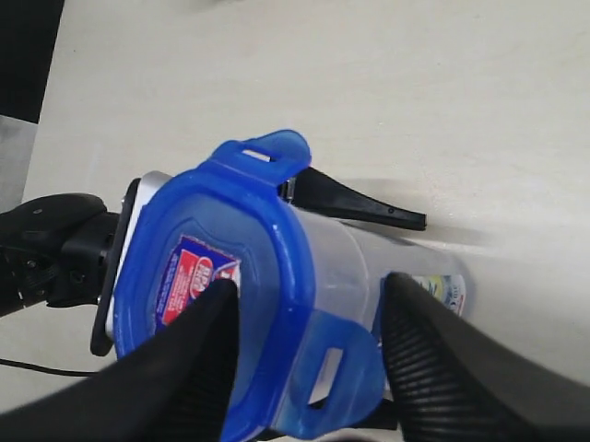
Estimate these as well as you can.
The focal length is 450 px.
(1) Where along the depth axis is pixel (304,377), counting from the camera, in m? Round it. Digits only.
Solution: 0.12
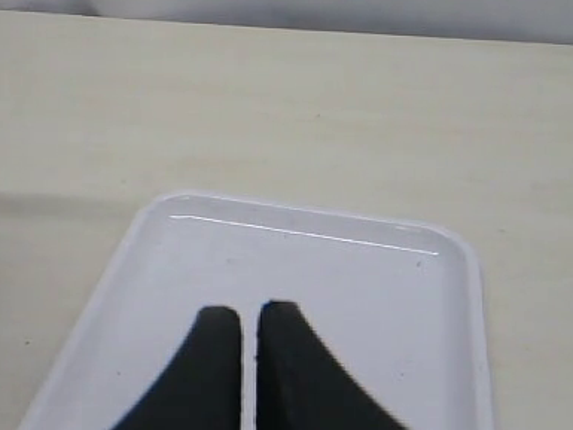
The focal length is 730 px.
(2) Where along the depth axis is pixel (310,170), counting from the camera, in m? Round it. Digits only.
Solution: 0.52
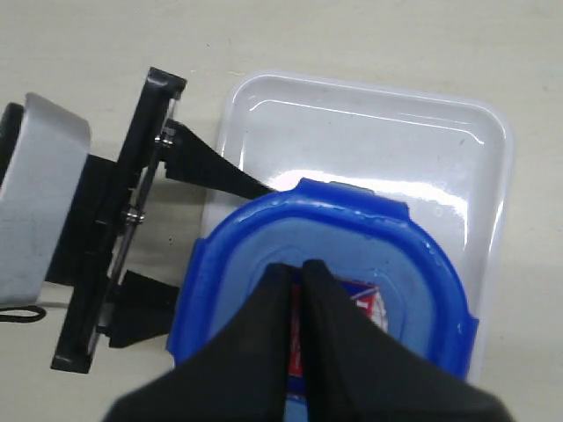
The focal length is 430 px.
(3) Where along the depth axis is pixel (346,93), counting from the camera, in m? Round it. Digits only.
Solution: 0.30
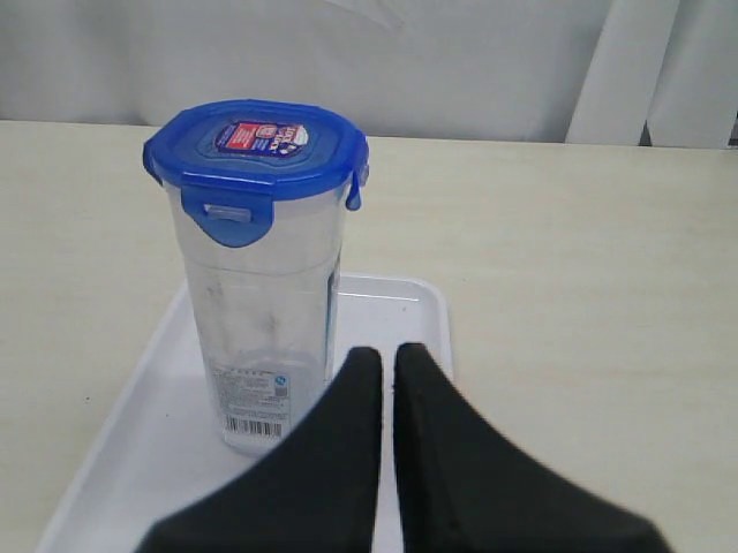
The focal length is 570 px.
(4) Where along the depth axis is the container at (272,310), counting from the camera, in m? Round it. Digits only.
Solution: 0.25
